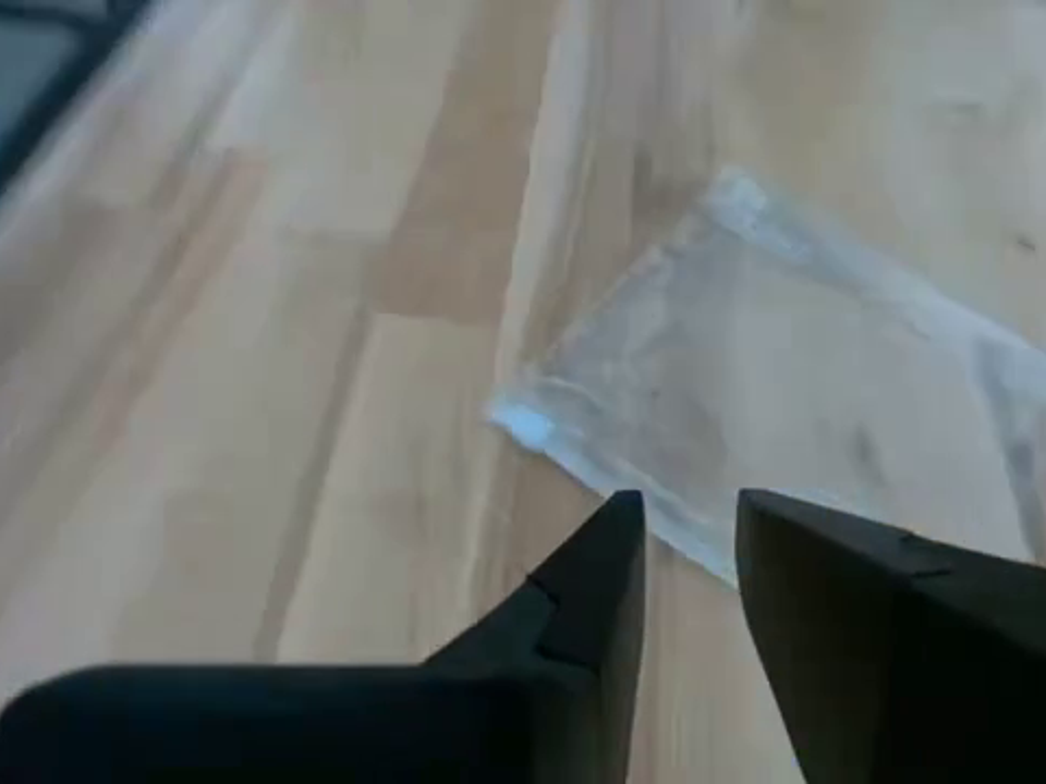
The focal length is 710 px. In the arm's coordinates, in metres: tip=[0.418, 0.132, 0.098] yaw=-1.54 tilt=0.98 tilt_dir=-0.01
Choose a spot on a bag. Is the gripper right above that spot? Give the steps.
Bag: pixel (794, 403)
Spot straight below the gripper: (636, 677)
Gap right in the picture ≈ 0.056 m
Gap up in the picture ≈ 0.092 m
Picture right, in the arm's axes = (cos(yaw), sin(yaw)) = (cos(-1.54), sin(-1.54)) = (0.031, -1.000)
Picture up, in the arm's axes = (-sin(yaw), cos(yaw)) = (1.000, 0.031)
Move = gap right * picture right + gap up * picture up = 0.056 * (0.031, -1.000) + 0.092 * (1.000, 0.031) = (0.094, -0.053) m
Target = tip + move = (0.418, 0.132) + (0.094, -0.053) = (0.512, 0.079) m
Distance to move = sqrt(0.094^2 + (-0.053)^2) = 0.108 m
Lined up (within 0.02 m)? 0.108 >= 0.02, so no
